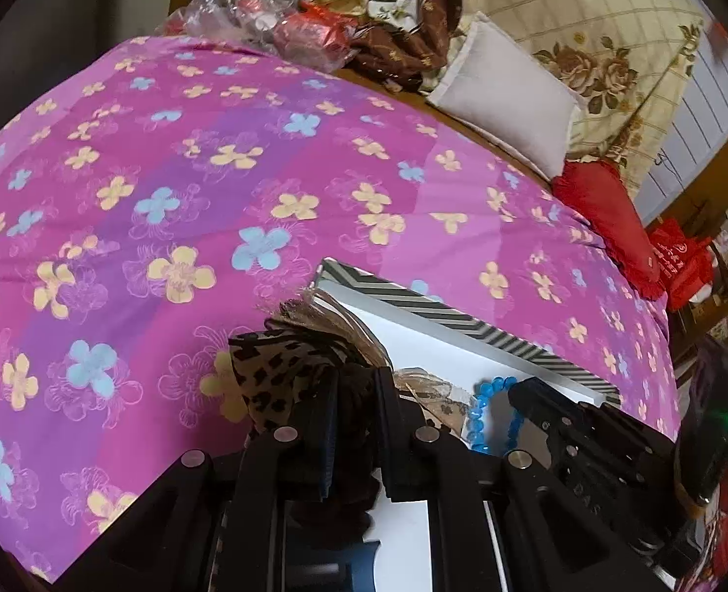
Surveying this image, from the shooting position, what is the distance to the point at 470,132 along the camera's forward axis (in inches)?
23.57

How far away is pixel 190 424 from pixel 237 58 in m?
0.557

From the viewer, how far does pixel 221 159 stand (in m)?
0.240

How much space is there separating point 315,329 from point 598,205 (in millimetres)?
752

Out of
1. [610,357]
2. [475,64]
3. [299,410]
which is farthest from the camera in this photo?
[475,64]

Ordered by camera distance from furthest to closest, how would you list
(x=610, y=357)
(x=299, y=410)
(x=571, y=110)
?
(x=571, y=110), (x=610, y=357), (x=299, y=410)

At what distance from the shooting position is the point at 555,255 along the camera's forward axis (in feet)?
1.200

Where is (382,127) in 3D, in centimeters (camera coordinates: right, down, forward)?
(2.6, -23.1, 36.9)

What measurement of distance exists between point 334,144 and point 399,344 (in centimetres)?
23.3

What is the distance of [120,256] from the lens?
0.524ft

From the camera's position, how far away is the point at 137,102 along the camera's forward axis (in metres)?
0.239

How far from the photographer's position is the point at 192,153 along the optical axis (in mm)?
231

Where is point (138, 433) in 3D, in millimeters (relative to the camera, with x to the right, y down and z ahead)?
(-123, 75, 119)

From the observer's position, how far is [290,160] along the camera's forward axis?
0.267 meters

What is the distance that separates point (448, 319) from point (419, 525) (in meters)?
0.137

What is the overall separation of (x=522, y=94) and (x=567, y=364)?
71.2cm

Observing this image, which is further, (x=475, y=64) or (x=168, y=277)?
(x=475, y=64)

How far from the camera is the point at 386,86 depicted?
56.4 cm

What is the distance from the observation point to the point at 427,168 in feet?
1.144

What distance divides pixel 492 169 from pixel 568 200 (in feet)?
1.092

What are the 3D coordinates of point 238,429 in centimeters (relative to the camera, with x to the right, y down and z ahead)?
(-6.9, 7.4, 14.5)

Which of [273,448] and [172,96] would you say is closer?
[273,448]

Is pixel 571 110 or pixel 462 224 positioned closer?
pixel 462 224
